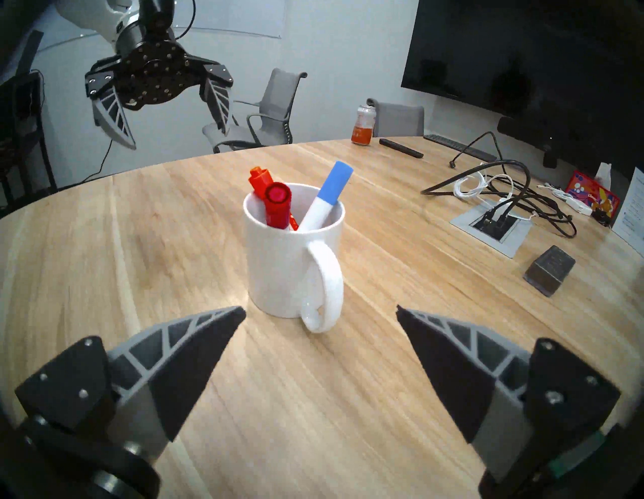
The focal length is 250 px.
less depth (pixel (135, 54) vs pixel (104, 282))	pixel (135, 54)
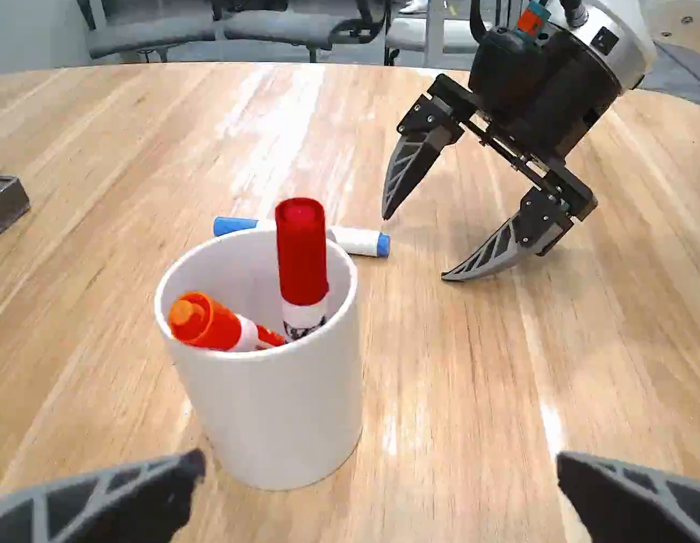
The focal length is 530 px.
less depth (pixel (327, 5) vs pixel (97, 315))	pixel (97, 315)
